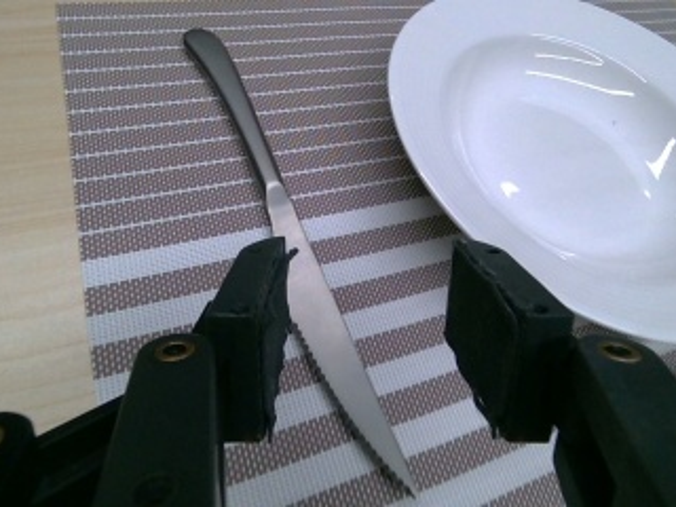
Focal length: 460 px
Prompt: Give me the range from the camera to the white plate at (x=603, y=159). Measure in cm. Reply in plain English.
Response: That's 25.0 cm.

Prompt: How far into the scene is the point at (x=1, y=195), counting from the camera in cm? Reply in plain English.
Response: That's 17.5 cm.

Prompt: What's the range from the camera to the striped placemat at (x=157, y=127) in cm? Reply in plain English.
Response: It's roughly 20.6 cm from the lens.

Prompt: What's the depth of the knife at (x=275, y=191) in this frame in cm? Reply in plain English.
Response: 19.6 cm, roughly.

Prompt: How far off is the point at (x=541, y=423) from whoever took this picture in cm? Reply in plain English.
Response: About 7.8 cm from the camera.

